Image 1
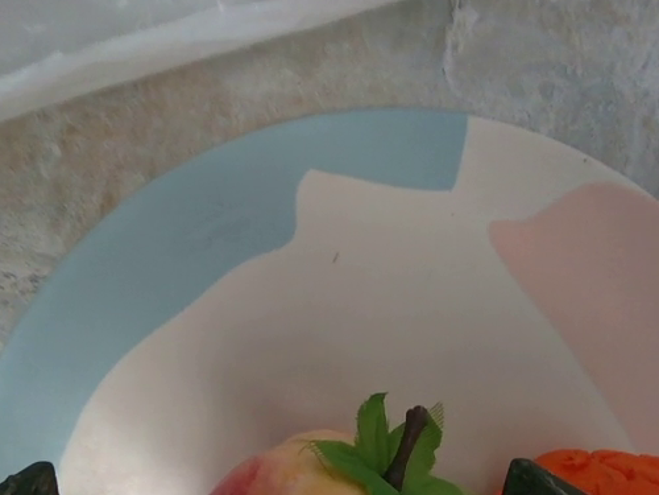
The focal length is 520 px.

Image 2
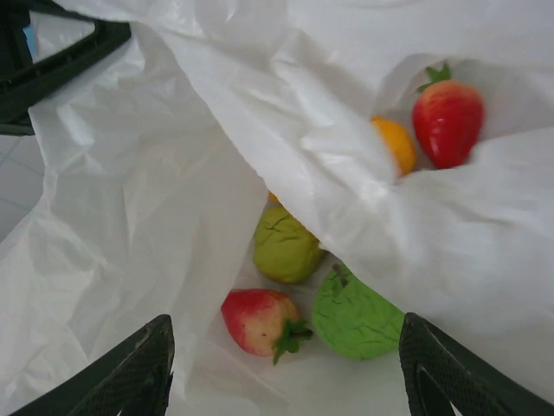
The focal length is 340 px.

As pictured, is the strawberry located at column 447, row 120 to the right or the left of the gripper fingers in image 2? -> Right.
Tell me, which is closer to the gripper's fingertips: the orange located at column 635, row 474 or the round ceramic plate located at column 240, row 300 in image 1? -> The round ceramic plate.
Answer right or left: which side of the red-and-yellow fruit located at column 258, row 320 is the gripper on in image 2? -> Right.
